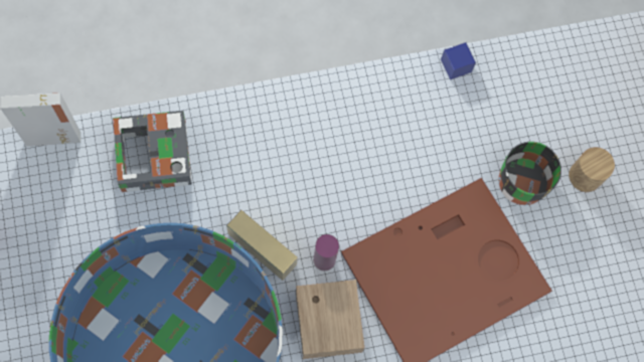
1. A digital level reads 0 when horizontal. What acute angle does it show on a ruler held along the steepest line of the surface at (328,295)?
Around 0°
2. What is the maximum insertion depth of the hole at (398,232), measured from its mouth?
Around 0.4 cm
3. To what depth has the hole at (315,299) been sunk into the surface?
Around 1.1 cm
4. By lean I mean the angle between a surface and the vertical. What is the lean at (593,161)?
Around 90°
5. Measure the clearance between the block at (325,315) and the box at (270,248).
Around 2.1 cm
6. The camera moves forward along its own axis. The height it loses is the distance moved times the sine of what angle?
Around 71°
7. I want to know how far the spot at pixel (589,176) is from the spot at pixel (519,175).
Around 8.8 cm
